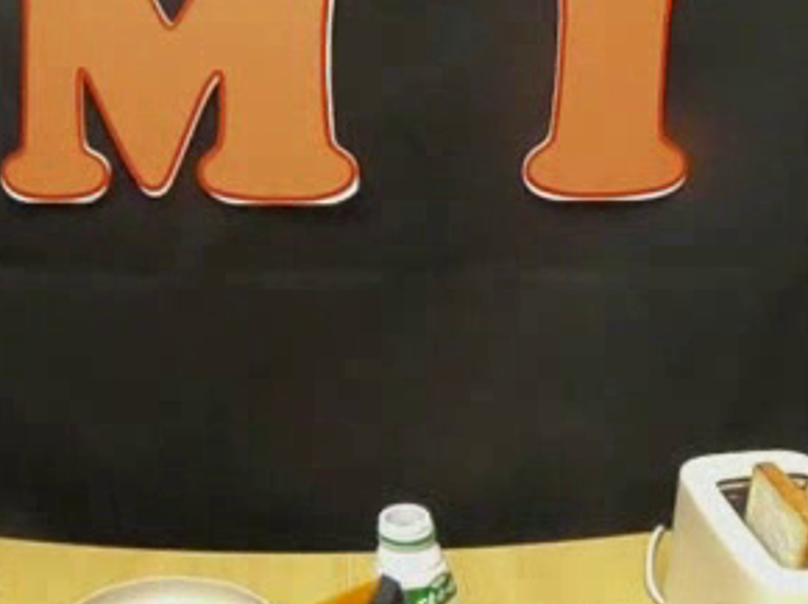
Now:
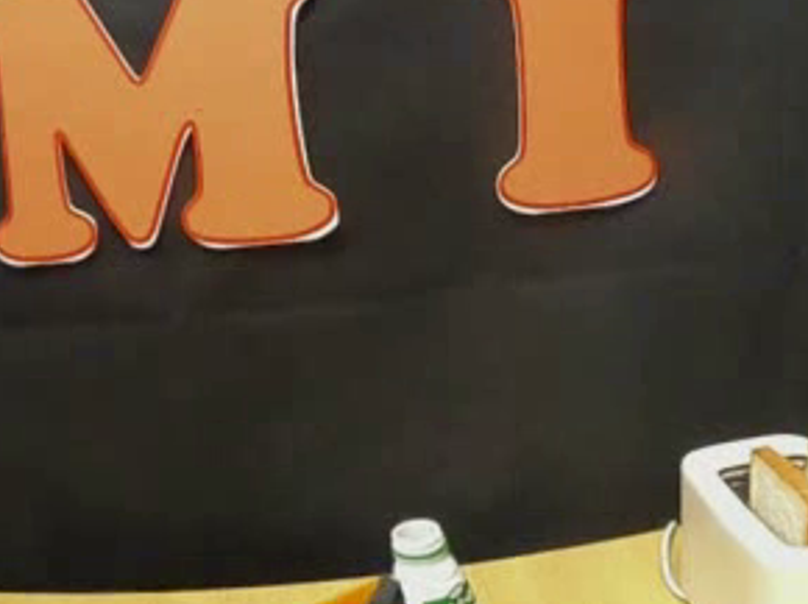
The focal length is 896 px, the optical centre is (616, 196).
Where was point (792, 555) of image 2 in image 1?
[784, 575]
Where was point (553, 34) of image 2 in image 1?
[597, 20]
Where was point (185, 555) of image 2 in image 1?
[163, 514]
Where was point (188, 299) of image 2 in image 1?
[195, 252]
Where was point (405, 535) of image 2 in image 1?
[394, 520]
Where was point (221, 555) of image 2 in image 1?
[200, 517]
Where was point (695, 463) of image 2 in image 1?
[694, 471]
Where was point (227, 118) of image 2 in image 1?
[256, 72]
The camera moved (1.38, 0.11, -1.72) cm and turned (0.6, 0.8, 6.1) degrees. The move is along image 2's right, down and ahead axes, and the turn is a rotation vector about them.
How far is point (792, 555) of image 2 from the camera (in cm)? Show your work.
In image 1: (784, 575)
Lens distortion: too large to triangulate
Depth ≈ 51.1 cm
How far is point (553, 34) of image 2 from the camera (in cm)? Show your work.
In image 1: (597, 20)
Lens distortion: too large to triangulate
Depth ≈ 79.9 cm
